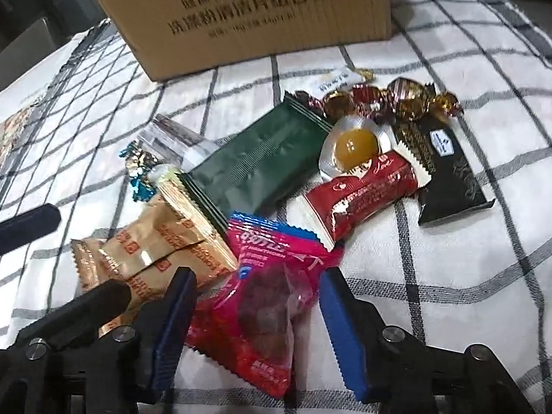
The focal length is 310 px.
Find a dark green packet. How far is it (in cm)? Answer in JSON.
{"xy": [258, 161], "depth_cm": 17.0}
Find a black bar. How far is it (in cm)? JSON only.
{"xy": [446, 171], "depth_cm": 13.5}
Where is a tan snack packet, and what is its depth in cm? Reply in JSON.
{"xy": [157, 247], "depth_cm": 14.4}
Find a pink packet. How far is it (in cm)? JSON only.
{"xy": [273, 303], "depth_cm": 11.7}
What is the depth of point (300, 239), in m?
0.141
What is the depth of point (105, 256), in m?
0.139
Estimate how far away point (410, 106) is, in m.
0.154
